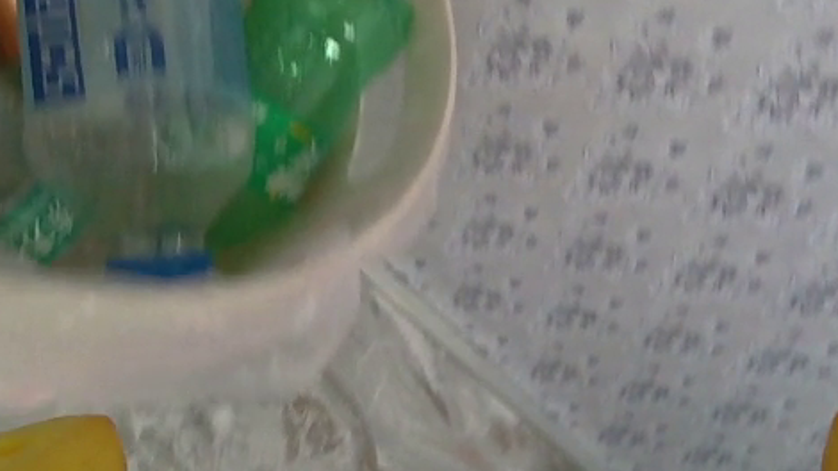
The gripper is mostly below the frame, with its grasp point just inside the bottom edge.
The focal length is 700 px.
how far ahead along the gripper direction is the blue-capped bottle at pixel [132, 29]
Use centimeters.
12.5 centimeters.
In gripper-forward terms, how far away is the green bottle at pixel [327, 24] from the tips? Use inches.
7.9 inches.
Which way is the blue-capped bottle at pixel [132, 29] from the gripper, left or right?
Left.
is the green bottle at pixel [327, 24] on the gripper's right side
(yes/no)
No.
